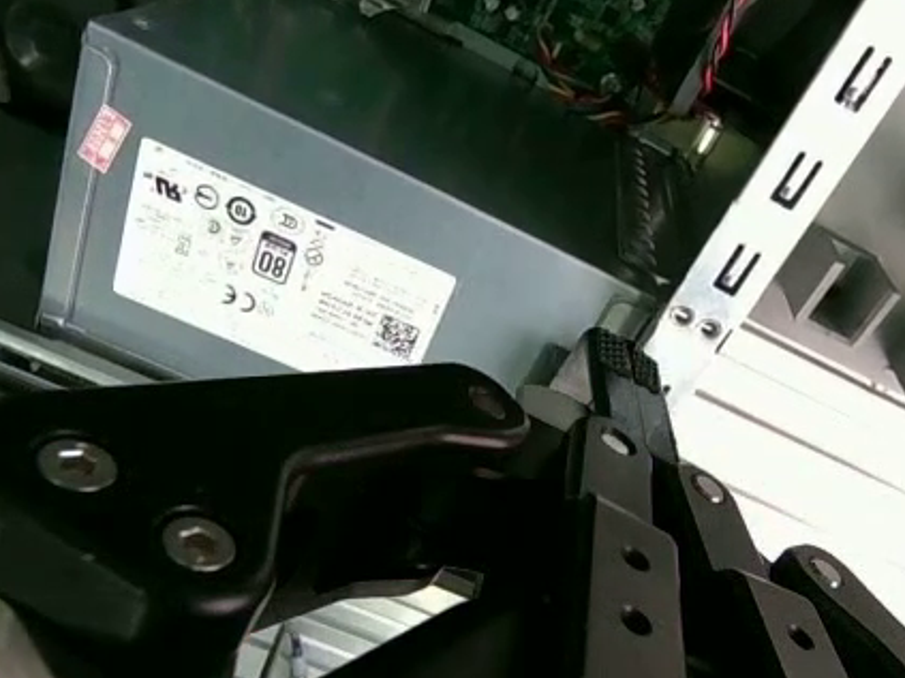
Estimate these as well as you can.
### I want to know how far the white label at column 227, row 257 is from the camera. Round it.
Close to 21cm.

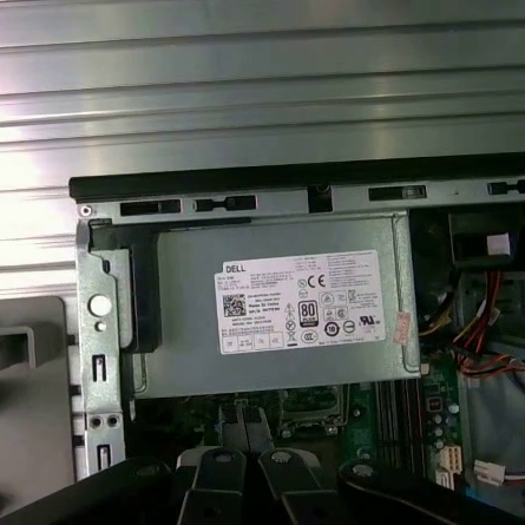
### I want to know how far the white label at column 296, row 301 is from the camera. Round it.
Close to 22cm.

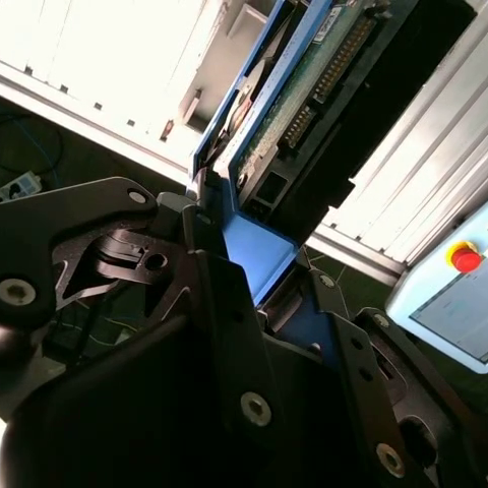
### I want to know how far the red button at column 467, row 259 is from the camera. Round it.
Close to 47cm.

